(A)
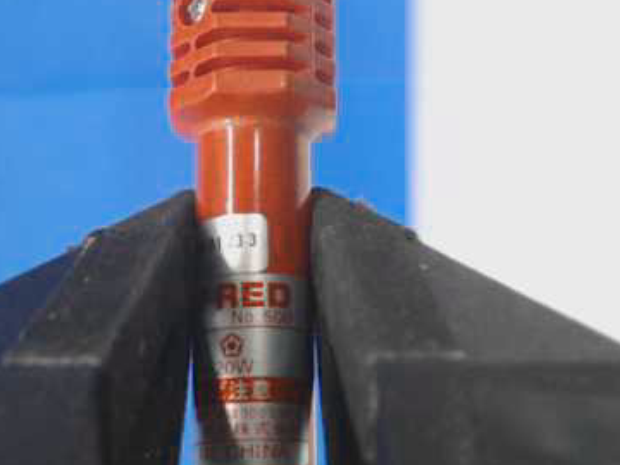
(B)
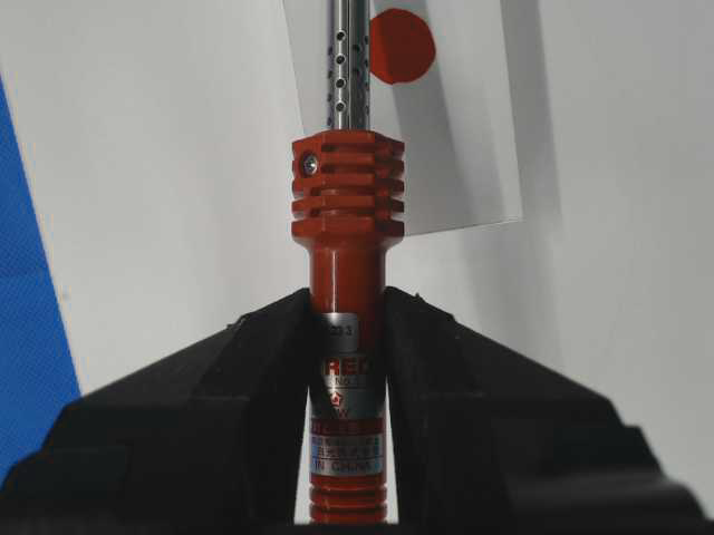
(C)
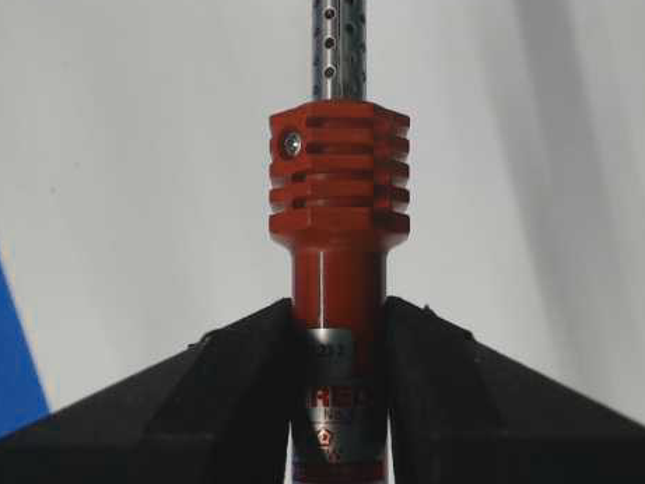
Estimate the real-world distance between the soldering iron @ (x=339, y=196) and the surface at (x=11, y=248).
129 mm
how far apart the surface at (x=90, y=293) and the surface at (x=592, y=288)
134 mm
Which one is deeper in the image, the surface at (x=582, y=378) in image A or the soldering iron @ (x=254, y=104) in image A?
the soldering iron @ (x=254, y=104) in image A
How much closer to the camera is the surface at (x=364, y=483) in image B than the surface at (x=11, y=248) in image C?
99 mm
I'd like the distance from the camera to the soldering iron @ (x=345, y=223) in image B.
148 mm
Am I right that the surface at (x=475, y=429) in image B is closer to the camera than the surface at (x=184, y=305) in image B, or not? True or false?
true
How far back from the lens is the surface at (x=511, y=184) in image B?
191 mm
